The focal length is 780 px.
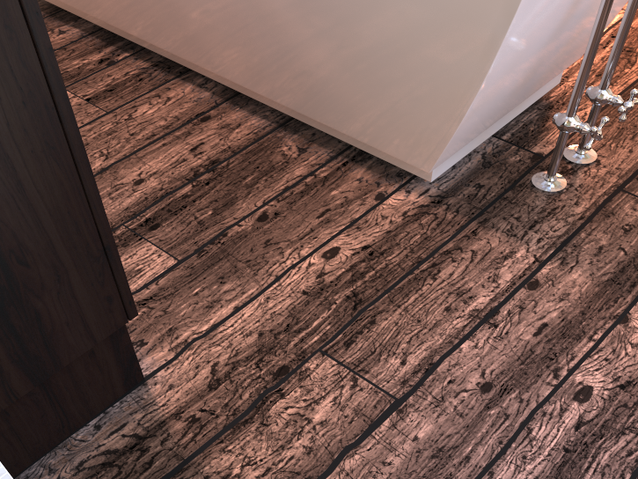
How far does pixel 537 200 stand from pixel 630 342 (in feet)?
1.55

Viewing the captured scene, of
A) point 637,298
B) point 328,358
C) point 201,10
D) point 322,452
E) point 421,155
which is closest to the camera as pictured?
point 322,452

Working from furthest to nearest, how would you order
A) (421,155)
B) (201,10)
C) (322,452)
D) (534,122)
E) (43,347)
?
(534,122), (201,10), (421,155), (322,452), (43,347)

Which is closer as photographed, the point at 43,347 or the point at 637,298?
the point at 43,347

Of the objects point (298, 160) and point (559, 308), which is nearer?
point (559, 308)

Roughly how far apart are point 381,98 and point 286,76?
0.31 meters

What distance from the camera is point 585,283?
5.76ft

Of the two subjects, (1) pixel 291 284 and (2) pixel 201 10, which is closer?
(1) pixel 291 284

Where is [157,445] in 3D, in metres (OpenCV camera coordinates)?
(-0.31, 0.39, 1.45)

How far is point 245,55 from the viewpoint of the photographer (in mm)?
2081

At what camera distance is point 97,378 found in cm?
144

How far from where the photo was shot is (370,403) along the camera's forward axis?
1.52 metres

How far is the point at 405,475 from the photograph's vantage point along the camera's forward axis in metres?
1.41

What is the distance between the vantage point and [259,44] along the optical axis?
2009 millimetres

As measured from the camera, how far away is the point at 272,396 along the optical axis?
153 cm

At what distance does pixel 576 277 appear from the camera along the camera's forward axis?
5.80 ft

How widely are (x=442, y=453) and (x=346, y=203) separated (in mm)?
733

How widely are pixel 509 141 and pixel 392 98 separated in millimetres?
497

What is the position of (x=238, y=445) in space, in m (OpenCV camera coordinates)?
(-0.15, 0.39, 1.45)

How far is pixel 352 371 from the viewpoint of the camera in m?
1.58

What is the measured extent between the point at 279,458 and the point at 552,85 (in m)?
1.41

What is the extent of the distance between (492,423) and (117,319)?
73cm

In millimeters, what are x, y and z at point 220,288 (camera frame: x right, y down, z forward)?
(-222, 110, 1749)
